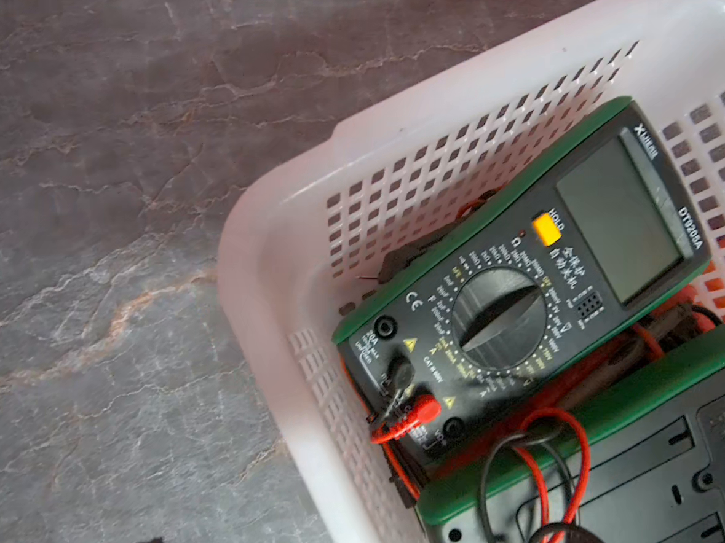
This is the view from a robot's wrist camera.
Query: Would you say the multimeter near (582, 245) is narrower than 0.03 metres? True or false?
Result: false
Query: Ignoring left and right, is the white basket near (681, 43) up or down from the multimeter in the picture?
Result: up
